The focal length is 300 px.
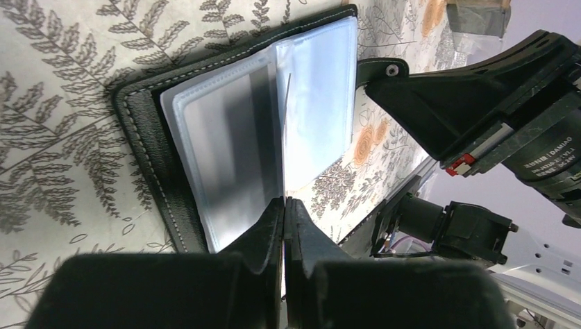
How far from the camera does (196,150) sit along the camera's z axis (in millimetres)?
118

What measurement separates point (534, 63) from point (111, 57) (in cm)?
22.2

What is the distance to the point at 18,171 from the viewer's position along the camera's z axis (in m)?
0.08

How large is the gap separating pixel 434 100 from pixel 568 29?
548 mm

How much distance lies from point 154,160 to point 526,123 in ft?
0.69

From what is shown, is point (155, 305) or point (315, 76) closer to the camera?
point (155, 305)

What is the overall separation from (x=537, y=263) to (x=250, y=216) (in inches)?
16.00

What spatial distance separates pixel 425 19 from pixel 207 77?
0.977ft

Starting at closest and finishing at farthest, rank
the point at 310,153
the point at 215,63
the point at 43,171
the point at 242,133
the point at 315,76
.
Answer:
the point at 43,171
the point at 215,63
the point at 242,133
the point at 315,76
the point at 310,153

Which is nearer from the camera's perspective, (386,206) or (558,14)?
(386,206)

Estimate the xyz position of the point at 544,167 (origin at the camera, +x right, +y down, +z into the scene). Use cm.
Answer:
(17.1, 0.2, 19.8)

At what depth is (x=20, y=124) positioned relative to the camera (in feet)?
0.26

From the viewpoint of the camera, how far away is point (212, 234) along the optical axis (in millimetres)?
139

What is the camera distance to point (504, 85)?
7.41 inches

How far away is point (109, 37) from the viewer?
8.9 centimetres

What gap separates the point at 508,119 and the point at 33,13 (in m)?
0.24

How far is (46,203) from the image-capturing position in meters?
0.09

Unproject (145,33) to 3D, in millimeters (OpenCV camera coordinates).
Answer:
(-47, -43, 97)

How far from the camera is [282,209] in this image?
0.396 feet

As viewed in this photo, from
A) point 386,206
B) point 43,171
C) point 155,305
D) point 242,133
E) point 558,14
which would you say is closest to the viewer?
point 155,305

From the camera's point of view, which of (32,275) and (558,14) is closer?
(32,275)

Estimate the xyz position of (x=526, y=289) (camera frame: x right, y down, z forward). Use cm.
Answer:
(46.8, 24.8, 58.3)

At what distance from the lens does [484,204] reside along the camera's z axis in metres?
0.70
